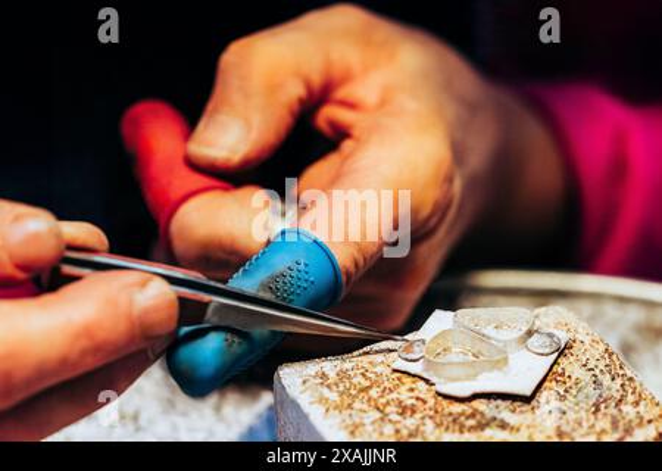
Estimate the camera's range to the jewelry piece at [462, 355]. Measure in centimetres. 28.6
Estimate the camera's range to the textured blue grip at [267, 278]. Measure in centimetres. 27.9
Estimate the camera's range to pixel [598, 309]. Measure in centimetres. 38.2
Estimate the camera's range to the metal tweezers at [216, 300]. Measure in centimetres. 26.0
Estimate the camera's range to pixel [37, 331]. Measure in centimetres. 24.8
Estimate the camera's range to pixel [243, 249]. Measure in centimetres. 34.3
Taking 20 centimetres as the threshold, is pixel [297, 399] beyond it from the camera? yes
